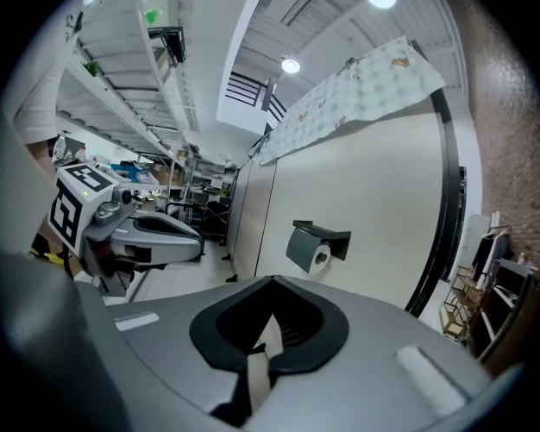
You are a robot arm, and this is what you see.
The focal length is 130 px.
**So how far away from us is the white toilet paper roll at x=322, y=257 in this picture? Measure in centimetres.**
37 centimetres.

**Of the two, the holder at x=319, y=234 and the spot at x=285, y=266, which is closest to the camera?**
The holder at x=319, y=234.

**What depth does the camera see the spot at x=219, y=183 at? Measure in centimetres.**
342 centimetres.

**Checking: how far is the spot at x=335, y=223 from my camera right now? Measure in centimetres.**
42 centimetres.

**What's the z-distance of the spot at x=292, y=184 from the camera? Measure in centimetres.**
69 centimetres.

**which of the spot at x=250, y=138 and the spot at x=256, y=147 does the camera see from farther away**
The spot at x=250, y=138.

